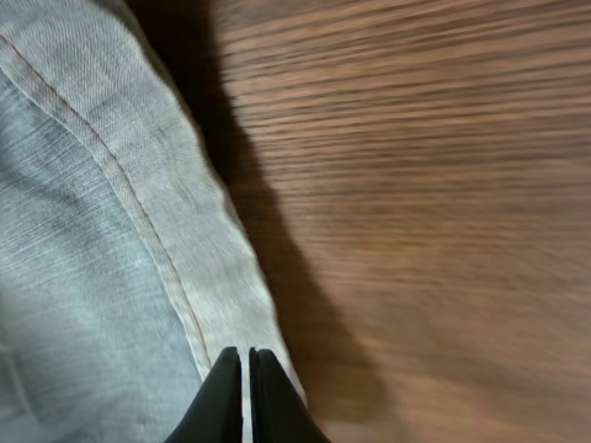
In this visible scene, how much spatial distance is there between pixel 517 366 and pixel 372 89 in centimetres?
7.9

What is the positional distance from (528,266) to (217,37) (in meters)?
0.095

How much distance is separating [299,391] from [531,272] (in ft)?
0.251

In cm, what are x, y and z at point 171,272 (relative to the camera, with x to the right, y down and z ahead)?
(-4.2, 1.7, 13.3)

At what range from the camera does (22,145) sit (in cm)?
13.3

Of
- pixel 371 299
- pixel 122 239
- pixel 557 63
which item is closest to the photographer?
pixel 557 63

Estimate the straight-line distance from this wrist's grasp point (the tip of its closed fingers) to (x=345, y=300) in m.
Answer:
0.036

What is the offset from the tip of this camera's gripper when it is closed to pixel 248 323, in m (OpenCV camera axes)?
(-0.005, -0.002, 0.034)

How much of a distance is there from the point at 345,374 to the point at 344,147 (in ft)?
0.232

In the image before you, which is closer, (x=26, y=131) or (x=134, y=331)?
(x=26, y=131)

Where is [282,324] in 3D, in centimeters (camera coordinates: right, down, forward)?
(-0.4, 3.3, 12.7)

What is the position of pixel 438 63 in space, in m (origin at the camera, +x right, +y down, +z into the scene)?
(0.031, -0.034, 0.090)

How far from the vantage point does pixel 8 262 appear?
161 mm

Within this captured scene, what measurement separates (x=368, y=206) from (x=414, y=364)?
0.160ft

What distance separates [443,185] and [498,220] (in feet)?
0.048

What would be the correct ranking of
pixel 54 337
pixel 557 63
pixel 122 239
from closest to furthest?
1. pixel 557 63
2. pixel 122 239
3. pixel 54 337

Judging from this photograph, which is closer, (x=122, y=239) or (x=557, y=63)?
(x=557, y=63)

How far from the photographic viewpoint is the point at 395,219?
105 mm

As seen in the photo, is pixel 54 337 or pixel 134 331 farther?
pixel 54 337

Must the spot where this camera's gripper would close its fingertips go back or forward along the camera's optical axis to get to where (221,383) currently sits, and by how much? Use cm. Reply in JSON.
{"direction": "back", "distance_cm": 2.3}

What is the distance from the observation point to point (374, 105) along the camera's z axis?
3.82 inches

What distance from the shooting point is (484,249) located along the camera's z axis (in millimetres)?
101

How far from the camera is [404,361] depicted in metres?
0.118

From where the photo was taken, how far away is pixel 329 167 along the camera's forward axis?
10.5 centimetres

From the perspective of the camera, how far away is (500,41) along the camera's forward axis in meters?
0.085

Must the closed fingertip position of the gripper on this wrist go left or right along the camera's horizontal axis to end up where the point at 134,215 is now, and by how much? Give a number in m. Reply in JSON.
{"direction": "left", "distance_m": 0.044}

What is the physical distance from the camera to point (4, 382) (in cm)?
20.3
